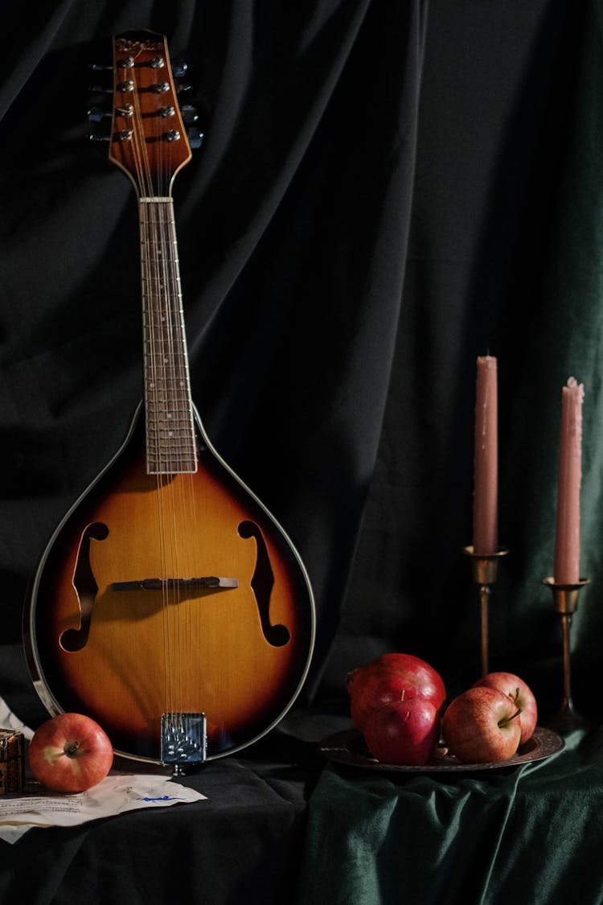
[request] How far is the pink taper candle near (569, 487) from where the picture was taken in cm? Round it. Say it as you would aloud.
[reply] one hundred sixty-five centimetres
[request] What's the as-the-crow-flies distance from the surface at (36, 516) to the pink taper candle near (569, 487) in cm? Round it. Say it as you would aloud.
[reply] fifty-two centimetres
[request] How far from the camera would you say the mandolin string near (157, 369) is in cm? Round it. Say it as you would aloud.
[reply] one hundred fifty-four centimetres
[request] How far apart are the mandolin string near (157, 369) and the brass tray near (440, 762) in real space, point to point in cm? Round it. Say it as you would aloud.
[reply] forty-three centimetres
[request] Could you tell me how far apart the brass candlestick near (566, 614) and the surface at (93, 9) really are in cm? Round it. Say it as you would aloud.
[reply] seventy-five centimetres
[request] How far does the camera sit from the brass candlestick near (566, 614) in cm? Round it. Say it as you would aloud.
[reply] one hundred sixty-seven centimetres
